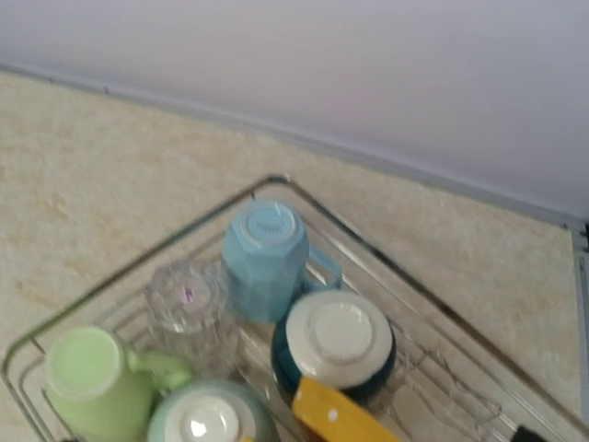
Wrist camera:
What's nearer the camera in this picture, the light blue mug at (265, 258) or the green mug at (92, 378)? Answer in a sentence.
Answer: Of the light blue mug at (265, 258) and the green mug at (92, 378), nearest the camera position is the green mug.
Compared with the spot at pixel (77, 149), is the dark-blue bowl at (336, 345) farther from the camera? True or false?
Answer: false
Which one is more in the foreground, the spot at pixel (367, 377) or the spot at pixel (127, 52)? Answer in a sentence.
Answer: Between the spot at pixel (367, 377) and the spot at pixel (127, 52), the one more in the foreground is the spot at pixel (367, 377).
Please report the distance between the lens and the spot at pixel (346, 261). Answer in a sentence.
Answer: The camera's distance to the spot at pixel (346, 261) comes out to 53.7 centimetres.
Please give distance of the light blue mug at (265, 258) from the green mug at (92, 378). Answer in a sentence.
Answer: The segment joining the light blue mug at (265, 258) and the green mug at (92, 378) has a length of 15.8 centimetres.
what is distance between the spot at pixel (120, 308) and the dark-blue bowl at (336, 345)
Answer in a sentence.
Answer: The real-world distance between the spot at pixel (120, 308) and the dark-blue bowl at (336, 345) is approximately 23.6 centimetres.
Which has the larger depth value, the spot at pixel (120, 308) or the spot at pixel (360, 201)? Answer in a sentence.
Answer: Between the spot at pixel (120, 308) and the spot at pixel (360, 201), the one lying at greater depth is the spot at pixel (360, 201).
